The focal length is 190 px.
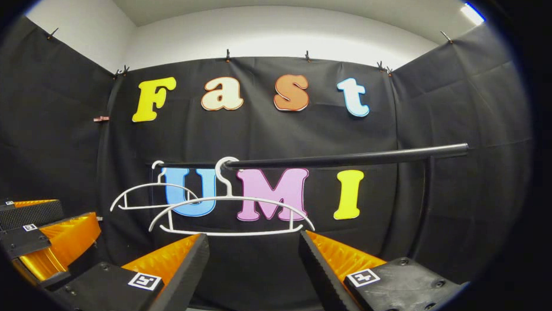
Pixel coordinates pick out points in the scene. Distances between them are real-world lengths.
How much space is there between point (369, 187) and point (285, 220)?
0.492 meters

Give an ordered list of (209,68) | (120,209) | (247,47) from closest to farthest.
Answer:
(120,209), (209,68), (247,47)

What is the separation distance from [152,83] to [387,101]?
61.43 inches

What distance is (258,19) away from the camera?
4.559 feet

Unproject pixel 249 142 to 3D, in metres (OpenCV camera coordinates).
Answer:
(-0.133, -0.071, 0.934)

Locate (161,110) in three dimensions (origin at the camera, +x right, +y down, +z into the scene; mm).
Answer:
(-633, -283, 892)

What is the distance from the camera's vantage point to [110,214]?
72.0 cm

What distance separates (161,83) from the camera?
91.6 cm

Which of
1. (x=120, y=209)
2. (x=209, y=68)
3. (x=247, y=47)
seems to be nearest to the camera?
(x=120, y=209)

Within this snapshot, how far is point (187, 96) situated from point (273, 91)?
0.494m

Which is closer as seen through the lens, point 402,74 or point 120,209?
point 120,209

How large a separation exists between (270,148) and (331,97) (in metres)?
0.520

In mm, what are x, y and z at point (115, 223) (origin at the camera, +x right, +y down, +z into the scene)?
(-893, 462, 724)

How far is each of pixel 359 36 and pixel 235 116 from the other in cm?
169.6

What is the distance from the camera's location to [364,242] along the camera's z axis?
2.948 feet

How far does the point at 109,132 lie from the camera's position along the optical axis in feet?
2.614

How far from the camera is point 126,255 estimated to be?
0.710 metres

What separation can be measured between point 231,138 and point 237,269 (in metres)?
0.800

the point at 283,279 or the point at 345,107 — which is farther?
the point at 345,107

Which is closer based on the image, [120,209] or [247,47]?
[120,209]

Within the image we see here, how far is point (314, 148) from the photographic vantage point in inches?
38.53

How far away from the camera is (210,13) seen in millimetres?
1347

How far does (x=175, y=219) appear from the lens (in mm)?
826
